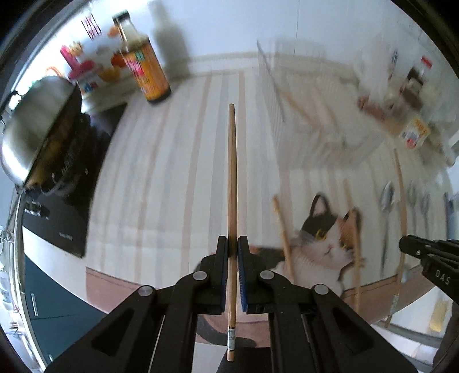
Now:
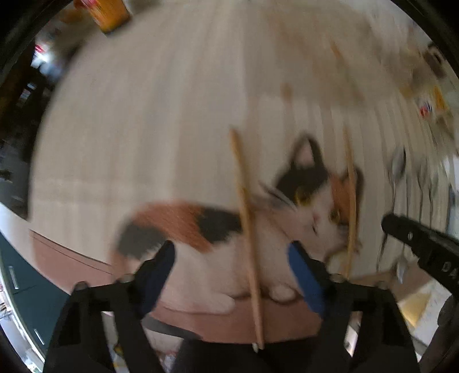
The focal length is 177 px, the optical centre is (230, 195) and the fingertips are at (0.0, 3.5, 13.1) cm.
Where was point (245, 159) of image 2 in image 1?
[283, 215]
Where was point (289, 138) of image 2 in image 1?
[308, 196]
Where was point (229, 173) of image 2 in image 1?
[273, 224]
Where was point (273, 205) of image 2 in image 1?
[303, 242]
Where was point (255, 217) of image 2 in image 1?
[292, 251]
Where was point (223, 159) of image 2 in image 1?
[269, 216]
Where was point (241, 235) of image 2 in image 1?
[284, 263]
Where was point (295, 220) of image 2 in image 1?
[317, 250]
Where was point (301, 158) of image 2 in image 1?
[316, 208]
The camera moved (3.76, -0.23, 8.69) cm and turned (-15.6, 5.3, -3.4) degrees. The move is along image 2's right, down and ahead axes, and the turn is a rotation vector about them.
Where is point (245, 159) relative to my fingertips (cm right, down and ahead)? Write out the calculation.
Match in image 1: (283, 215)
Lens distortion: too large to triangulate
Depth ≈ 15.3 cm
Right of the camera = (x - centre x) · depth / focal length = (245 - 230) · 15.3 / 177 = 1.3 cm
Down from the camera = (y - centre y) · depth / focal length = (159 - 195) · 15.3 / 177 = -3.1 cm
Offset = (right, down, depth) - fingertips = (1.3, -3.1, 15.3) - (0.0, 3.5, 13.1) = (1.3, -6.6, 2.2) cm
Between the fingers? no
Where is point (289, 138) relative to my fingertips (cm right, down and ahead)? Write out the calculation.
Match in image 1: (308, 196)
Lens distortion: too large to triangulate
Depth ≈ 15.3 cm
Right of the camera ≈ 5.5 cm
Down from the camera ≈ -5.4 cm
Offset = (right, down, depth) - fingertips = (5.5, -5.4, 15.3) - (0.0, 3.5, 13.1) = (5.5, -8.9, 2.2) cm
Between the fingers? no
